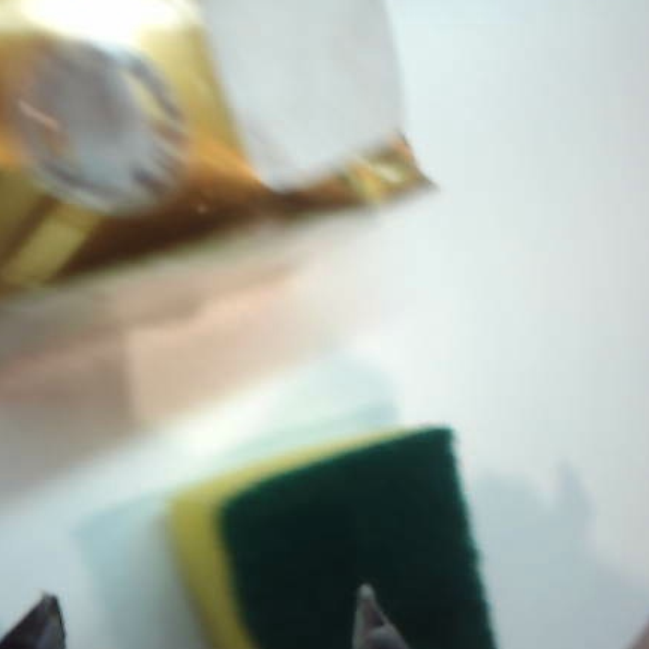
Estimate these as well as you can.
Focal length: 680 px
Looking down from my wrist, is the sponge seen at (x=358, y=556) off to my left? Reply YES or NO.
NO
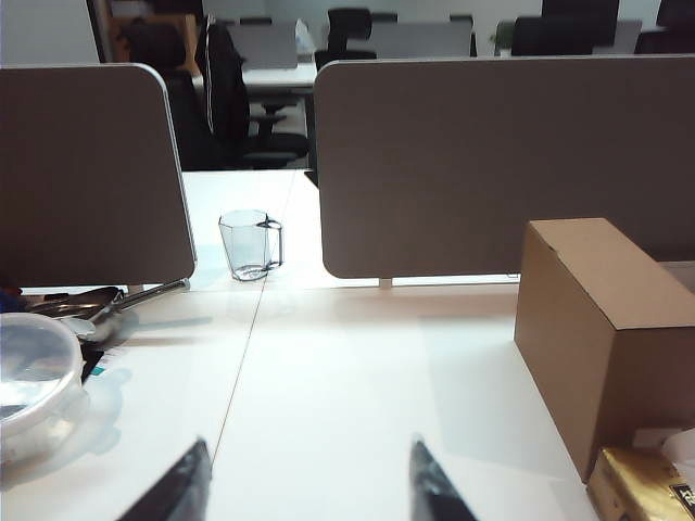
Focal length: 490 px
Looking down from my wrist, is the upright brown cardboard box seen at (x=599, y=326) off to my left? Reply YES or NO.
NO
